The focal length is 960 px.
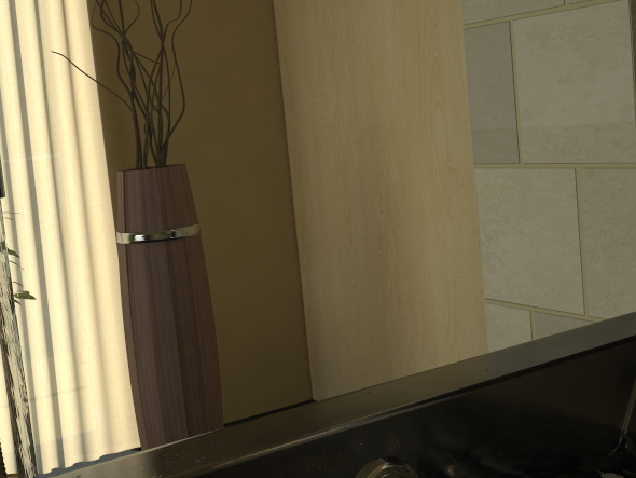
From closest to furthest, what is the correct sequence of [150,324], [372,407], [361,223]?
[372,407] < [150,324] < [361,223]

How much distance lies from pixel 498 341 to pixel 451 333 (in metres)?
0.68

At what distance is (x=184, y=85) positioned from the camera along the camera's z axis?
328 cm

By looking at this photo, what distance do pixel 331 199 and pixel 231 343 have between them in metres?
0.64

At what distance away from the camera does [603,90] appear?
1811 mm

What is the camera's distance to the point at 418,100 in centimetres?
281

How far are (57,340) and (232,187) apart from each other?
81 cm

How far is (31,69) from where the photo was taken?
9.69 ft

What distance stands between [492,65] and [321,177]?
134 centimetres

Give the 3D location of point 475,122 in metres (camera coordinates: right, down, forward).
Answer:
(0.35, -0.26, 2.13)

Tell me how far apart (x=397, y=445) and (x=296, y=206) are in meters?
2.48

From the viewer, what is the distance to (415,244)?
2.93m

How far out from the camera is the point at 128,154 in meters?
3.19

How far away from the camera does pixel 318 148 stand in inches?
131

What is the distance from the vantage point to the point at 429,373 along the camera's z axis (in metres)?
1.17

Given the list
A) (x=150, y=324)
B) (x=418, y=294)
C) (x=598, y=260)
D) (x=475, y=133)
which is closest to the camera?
(x=598, y=260)

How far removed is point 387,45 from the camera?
114 inches

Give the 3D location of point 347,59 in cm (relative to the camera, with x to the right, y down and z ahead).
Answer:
(10, -58, 309)

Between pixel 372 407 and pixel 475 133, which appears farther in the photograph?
pixel 475 133

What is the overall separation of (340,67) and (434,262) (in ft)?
2.44

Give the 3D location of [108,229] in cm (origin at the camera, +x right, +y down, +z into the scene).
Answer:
(-69, -3, 313)

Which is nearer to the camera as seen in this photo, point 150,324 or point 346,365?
point 150,324

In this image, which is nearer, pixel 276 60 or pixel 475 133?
pixel 475 133
